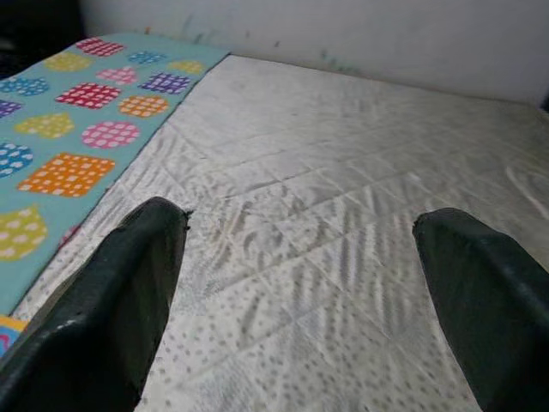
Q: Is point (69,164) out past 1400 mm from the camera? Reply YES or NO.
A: NO
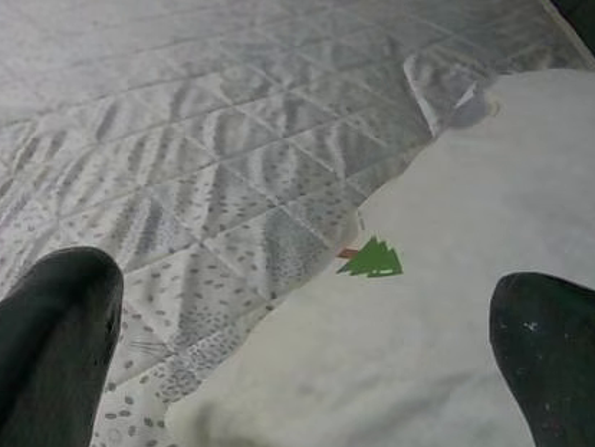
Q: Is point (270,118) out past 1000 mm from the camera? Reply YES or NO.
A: NO
